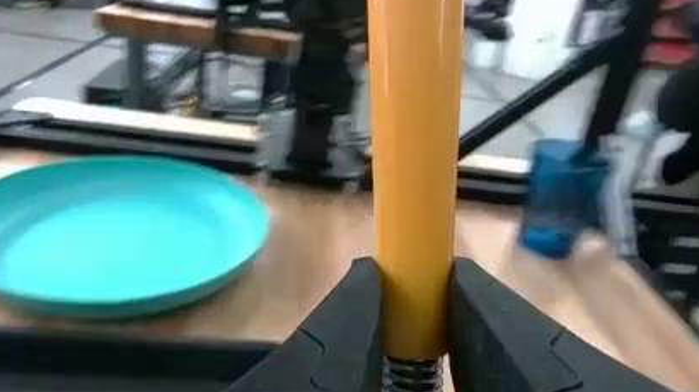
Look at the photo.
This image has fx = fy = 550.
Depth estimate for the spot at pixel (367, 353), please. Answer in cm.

6.8 cm

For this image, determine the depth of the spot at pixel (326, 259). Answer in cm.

52.9 cm

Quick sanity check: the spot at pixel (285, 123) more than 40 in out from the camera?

no

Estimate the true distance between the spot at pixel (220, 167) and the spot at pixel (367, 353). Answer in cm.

63.0 cm

